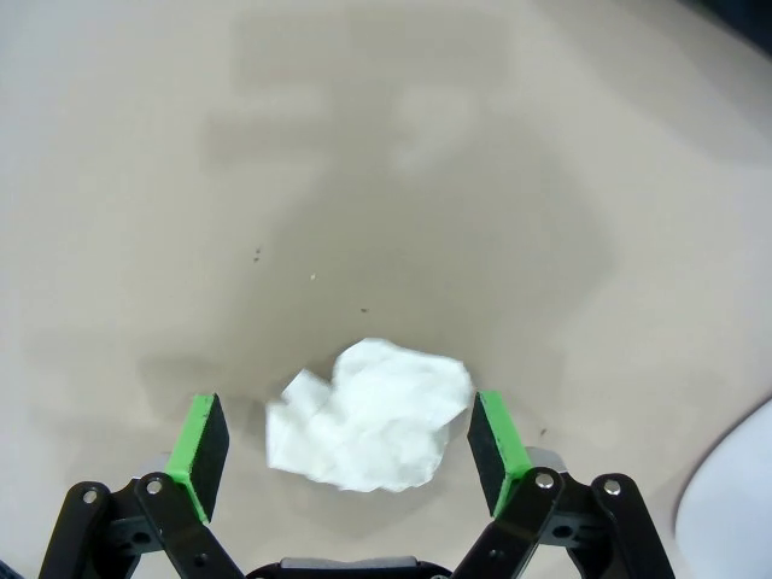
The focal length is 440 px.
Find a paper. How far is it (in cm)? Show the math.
Position in the image: (368, 431)
Endpoints: (282, 392), (447, 438)
Size in the image = sqrt((447 - 282)^2 + (438 - 392)^2) = 171 px
Physical size ≈ 5.6 cm
Depth = focal length * physical size / size in the image = 440 * 5.6 / 171 = 14.4 cm
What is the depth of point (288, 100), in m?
0.108
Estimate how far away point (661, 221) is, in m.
0.127
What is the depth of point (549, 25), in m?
0.102
